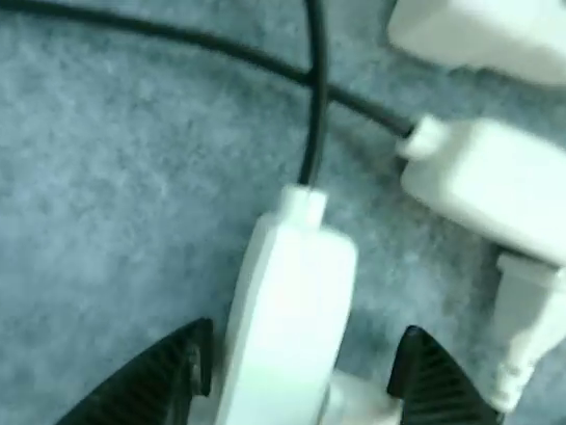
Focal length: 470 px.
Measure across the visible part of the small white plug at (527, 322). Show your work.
Actual size ≈ 3.4 cm
Opposite edges: (524, 389), (531, 260)
Size in pixels = √((531 − 524)² + (389 − 260)²) = 129 px
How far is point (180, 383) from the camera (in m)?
0.100
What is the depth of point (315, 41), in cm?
9.6
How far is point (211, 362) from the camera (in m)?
0.117
